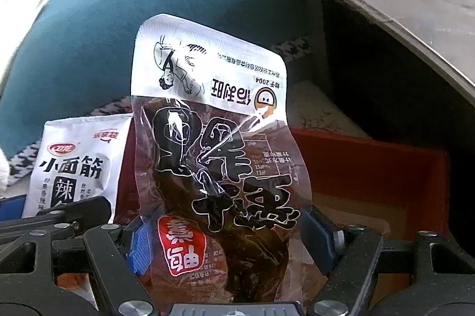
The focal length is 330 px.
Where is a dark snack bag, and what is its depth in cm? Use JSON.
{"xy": [222, 178], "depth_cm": 13.8}
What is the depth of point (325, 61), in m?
0.345
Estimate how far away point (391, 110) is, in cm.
25.6
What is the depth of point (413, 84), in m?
0.208
